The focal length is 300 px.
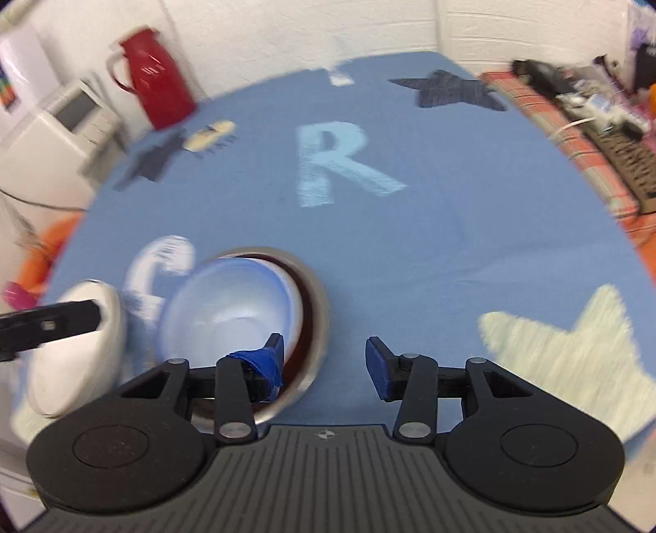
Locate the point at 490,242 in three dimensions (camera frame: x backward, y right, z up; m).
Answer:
(-0.252, 0.148, 0.022)

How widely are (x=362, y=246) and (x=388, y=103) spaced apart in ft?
1.03

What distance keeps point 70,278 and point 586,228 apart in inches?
28.28

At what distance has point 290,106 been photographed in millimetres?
526

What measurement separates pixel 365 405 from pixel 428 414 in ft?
0.49

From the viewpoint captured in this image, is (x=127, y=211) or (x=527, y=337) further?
(x=127, y=211)

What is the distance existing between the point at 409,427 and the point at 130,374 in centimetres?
29.8

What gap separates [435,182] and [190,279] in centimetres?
26.3

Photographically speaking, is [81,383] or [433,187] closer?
[81,383]

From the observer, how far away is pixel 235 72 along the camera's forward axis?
0.68 metres

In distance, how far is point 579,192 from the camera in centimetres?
25.9

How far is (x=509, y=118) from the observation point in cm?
37.0

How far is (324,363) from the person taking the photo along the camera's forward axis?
222 mm

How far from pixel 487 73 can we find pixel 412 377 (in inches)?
37.68

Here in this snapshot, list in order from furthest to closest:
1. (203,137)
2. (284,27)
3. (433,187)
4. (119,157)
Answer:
(119,157) → (284,27) → (203,137) → (433,187)

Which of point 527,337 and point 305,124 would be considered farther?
point 305,124

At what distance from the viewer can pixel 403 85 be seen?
49.9 cm

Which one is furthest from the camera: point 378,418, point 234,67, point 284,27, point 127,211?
point 234,67

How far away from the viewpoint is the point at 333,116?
18.11 inches

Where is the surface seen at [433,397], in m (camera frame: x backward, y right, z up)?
(-0.070, 0.027, -0.034)

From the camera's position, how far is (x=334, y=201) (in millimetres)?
326

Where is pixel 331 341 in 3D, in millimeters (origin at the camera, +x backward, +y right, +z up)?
(-232, 2, -58)

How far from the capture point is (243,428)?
5.6cm
